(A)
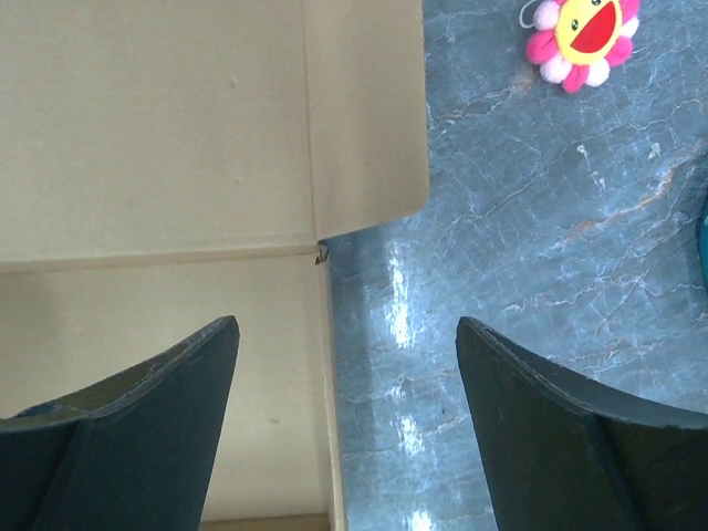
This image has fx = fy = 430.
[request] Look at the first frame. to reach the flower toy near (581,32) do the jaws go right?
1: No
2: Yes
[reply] 2
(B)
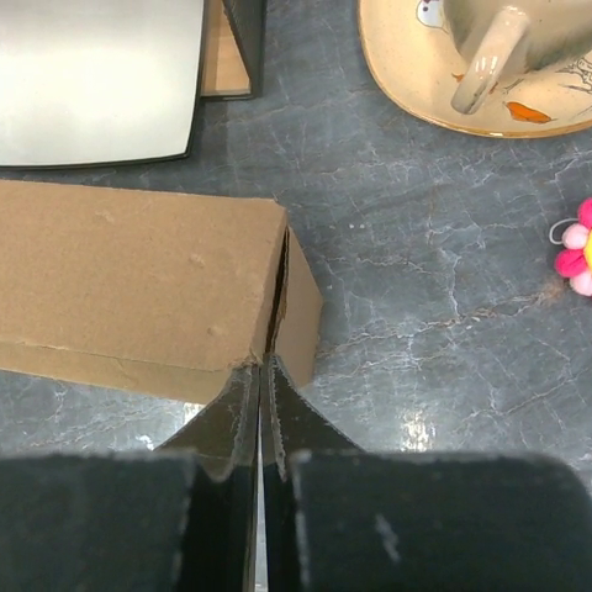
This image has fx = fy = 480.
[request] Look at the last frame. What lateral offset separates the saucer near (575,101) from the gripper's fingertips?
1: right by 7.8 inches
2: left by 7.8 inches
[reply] 1
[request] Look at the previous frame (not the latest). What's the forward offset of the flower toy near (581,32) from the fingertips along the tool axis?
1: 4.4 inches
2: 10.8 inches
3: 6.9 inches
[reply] 3
